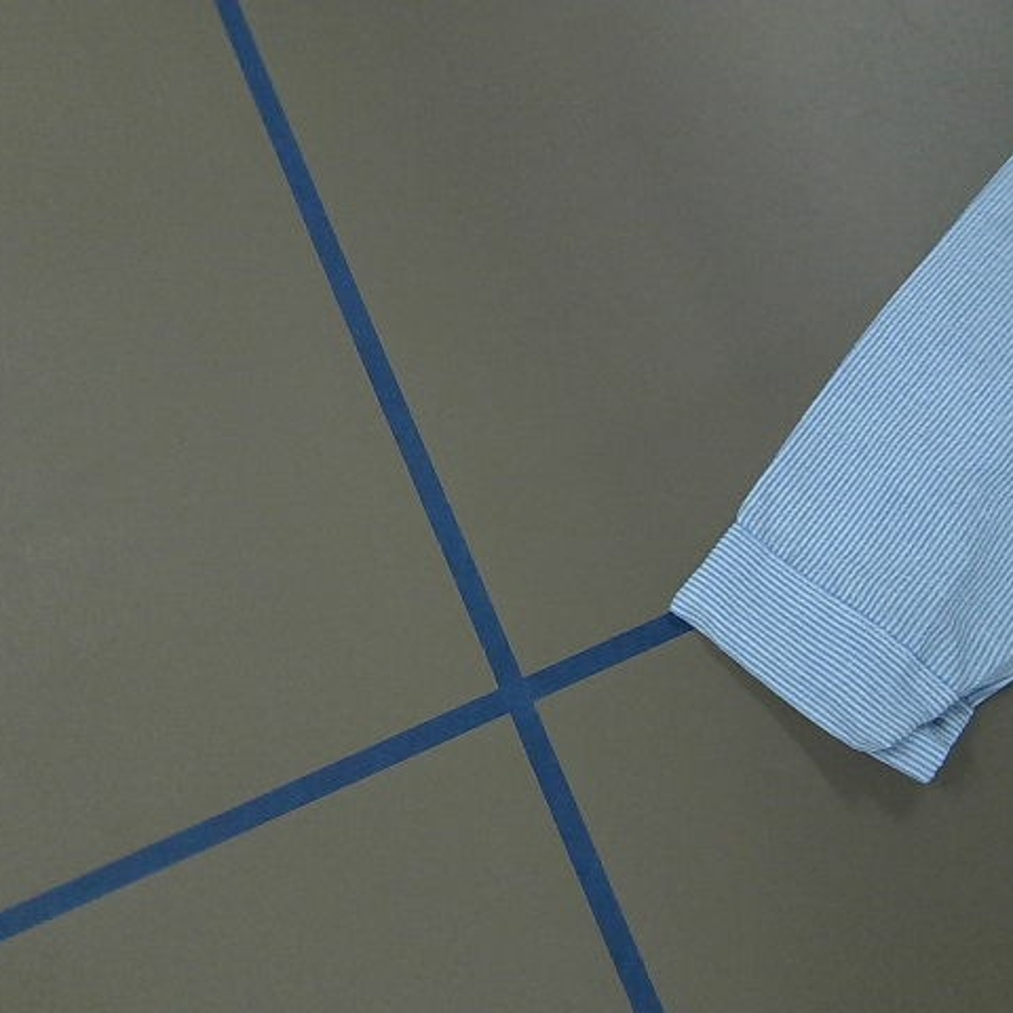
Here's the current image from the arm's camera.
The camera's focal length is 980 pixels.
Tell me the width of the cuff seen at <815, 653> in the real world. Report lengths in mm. 44mm
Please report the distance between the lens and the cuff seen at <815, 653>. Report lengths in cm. 37.4cm
